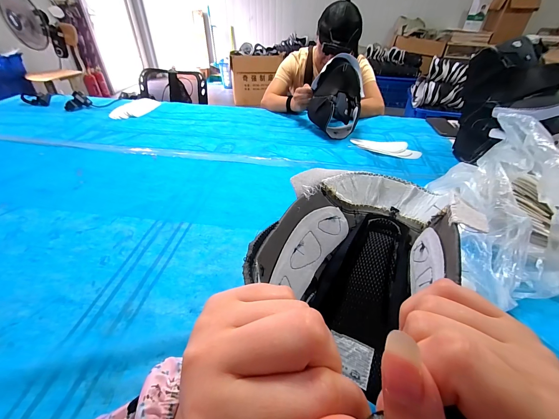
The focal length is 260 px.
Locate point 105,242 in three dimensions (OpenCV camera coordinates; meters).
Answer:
(-0.346, 0.065, 0.521)

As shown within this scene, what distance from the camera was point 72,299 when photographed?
0.424 m

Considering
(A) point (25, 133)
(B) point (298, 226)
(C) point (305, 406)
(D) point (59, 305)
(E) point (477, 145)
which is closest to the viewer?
(C) point (305, 406)

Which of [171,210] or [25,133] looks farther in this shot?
[25,133]

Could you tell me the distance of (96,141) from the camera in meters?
0.893

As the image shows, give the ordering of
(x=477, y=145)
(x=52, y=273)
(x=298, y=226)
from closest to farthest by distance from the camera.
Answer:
(x=298, y=226), (x=52, y=273), (x=477, y=145)

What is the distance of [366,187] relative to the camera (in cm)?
31.0

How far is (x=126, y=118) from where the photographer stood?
1.039 m

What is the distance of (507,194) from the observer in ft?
1.501

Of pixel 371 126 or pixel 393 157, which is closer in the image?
pixel 393 157

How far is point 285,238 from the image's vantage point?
0.767 ft

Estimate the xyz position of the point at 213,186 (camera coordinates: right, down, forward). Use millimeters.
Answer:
(-167, -58, 664)

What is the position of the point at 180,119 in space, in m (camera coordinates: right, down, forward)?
(-0.392, -0.353, 1.034)

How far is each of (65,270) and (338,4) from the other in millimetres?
1146

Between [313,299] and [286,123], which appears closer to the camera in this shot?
[313,299]

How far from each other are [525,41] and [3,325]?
1.191m

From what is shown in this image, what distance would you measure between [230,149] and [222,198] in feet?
0.845

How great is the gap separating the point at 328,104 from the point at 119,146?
694mm

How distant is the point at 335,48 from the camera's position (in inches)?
36.80

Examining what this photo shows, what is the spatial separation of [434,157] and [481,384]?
0.873 m

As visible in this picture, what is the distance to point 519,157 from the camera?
20.84 inches

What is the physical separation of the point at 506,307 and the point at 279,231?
0.391 meters

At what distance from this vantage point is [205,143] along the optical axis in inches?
33.85
